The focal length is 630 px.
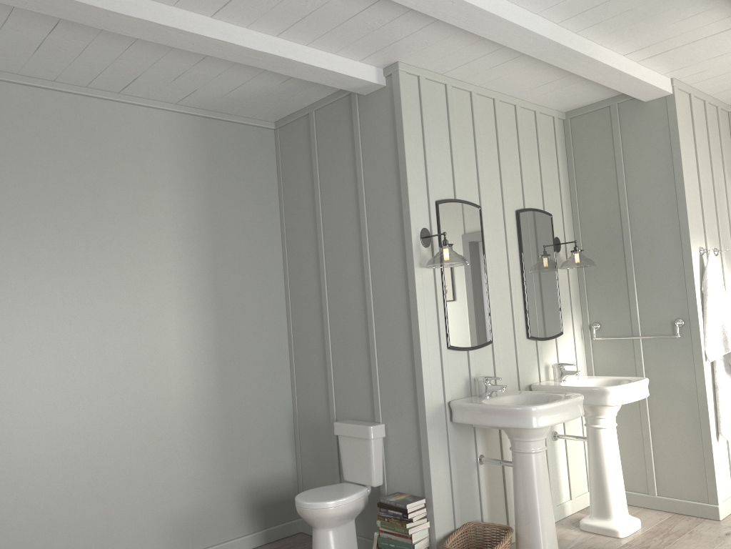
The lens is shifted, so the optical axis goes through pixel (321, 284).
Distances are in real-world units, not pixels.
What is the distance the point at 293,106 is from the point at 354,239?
3.28 ft

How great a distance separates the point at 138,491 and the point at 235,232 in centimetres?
166

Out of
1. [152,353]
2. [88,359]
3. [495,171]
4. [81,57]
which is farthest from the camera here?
[495,171]

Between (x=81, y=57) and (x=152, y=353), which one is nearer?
(x=81, y=57)

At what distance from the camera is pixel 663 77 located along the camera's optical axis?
3.98 meters

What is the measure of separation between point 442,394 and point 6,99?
110 inches

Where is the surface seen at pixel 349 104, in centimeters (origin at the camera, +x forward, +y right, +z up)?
(380, 17, 108)

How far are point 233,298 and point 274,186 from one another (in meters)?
0.85

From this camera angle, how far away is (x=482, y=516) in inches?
141

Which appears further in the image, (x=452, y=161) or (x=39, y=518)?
(x=452, y=161)

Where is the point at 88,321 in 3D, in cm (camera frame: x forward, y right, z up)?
(343, -127, -20)

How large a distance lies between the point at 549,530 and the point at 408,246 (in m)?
1.66

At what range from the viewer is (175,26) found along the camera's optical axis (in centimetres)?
273

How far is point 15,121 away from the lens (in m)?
3.29

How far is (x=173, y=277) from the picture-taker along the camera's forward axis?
3.79 meters

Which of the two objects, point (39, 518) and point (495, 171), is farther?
point (495, 171)

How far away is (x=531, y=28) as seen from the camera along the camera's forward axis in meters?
2.99

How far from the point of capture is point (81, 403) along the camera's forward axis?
11.1ft

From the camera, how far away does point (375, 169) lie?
3638 millimetres

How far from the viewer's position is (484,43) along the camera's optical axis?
333cm

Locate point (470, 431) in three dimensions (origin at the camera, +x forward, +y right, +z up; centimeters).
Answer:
(360, 85, -84)

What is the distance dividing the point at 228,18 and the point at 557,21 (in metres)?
1.61

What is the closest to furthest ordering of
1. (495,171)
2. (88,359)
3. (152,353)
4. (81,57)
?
(81,57) → (88,359) → (152,353) → (495,171)
